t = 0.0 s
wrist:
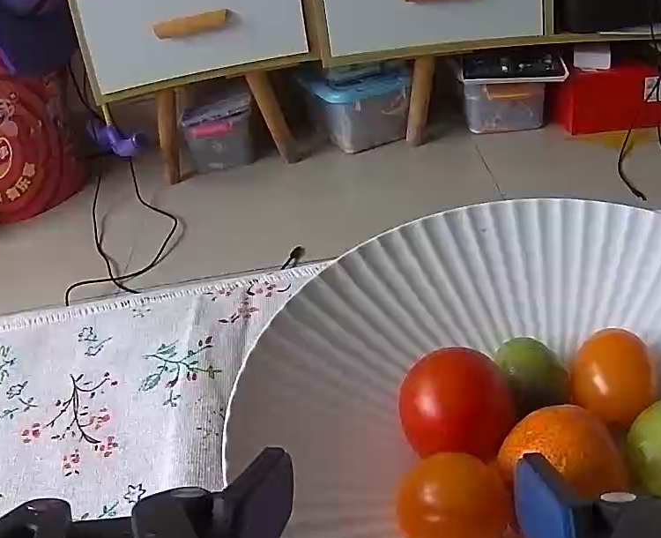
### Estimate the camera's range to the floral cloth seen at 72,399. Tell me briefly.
0.274 meters.

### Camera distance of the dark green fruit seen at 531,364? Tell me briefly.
Estimated at 0.207 meters.

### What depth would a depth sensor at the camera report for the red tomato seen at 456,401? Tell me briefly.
About 0.182 meters from the camera.

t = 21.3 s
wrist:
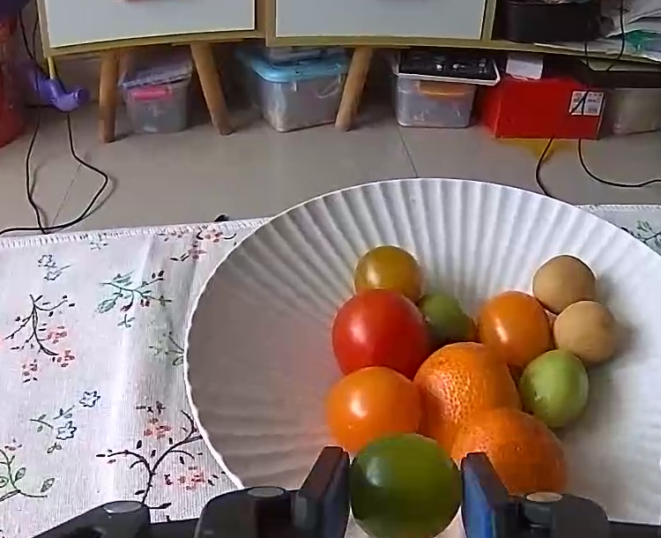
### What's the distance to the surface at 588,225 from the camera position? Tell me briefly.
Somewhere near 0.287 meters.

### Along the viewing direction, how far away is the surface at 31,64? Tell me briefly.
It's roughly 1.103 meters from the lens.

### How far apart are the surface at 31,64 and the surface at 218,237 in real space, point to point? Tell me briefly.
I get 0.986 meters.

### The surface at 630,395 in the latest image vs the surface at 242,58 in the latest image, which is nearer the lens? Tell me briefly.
The nearer one is the surface at 630,395 in the latest image.

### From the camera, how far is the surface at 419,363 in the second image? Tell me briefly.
It's roughly 0.230 meters from the lens.

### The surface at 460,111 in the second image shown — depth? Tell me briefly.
1.183 meters or so.

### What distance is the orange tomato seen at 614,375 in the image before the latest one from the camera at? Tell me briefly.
I'd say 0.192 meters.

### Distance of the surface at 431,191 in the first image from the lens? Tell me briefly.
The camera is 1.013 meters from the surface at 431,191 in the first image.

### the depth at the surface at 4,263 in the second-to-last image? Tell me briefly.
1.055 meters from the camera.

